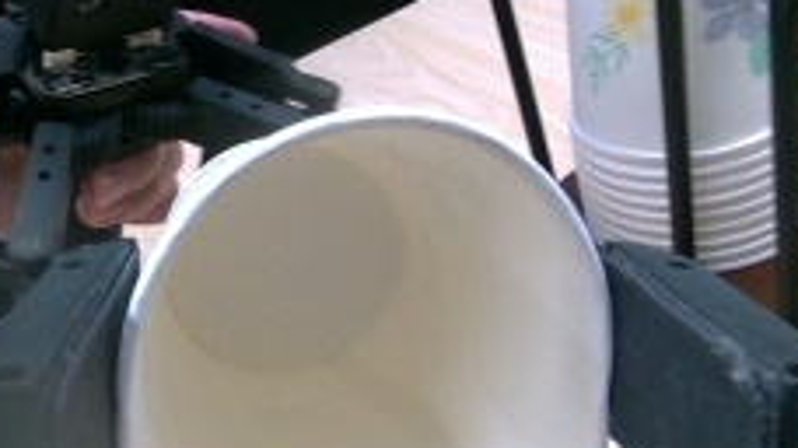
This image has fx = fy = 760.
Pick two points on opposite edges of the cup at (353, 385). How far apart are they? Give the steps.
True size: about 6.0 cm
Edge pixels: (120, 385), (607, 385)
Size in pixels = 607 - 120 = 487 px
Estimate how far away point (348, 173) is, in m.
0.132
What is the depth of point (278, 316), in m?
0.152
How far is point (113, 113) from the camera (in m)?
0.224
